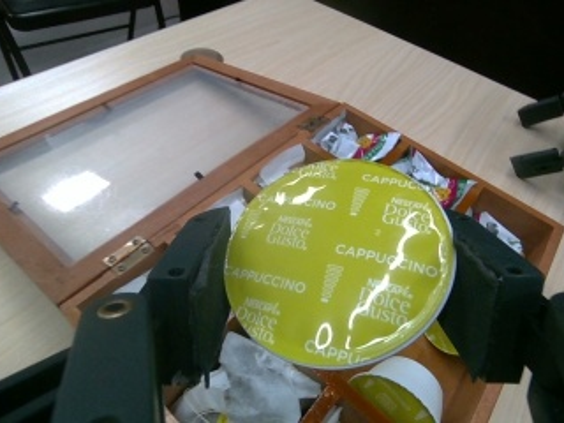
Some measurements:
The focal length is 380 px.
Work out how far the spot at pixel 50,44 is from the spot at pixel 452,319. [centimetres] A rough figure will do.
169

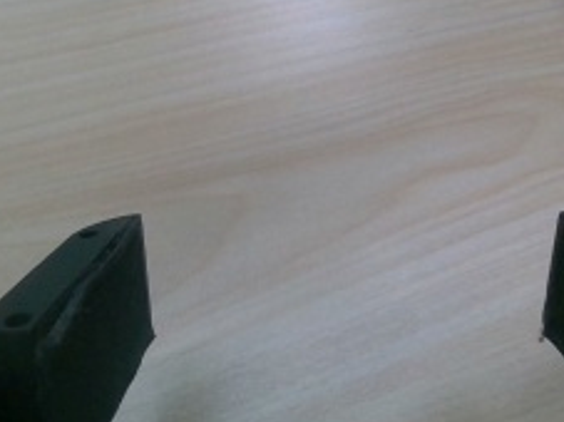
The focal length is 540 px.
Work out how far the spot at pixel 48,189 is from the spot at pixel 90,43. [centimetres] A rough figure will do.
6

